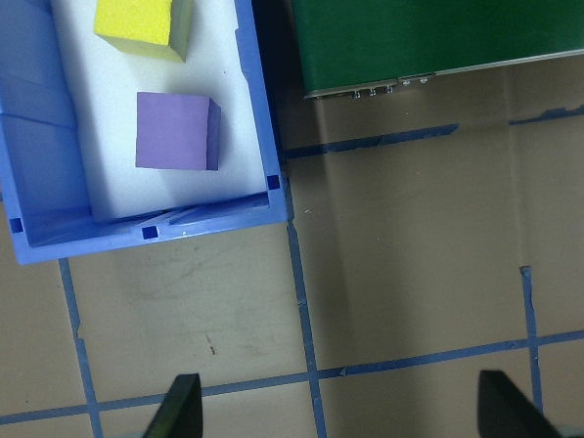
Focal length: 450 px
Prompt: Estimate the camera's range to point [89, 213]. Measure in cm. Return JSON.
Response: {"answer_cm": 43.0}

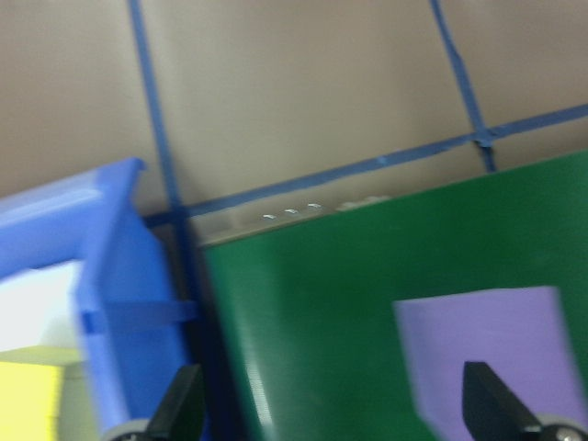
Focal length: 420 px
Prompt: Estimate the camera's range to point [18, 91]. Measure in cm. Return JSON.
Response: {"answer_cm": 36.6}

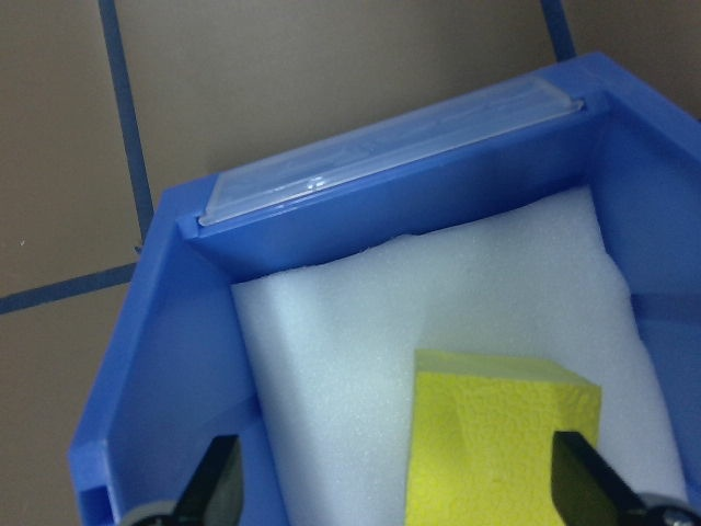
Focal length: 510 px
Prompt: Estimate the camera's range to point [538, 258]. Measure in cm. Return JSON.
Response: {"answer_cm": 22.7}

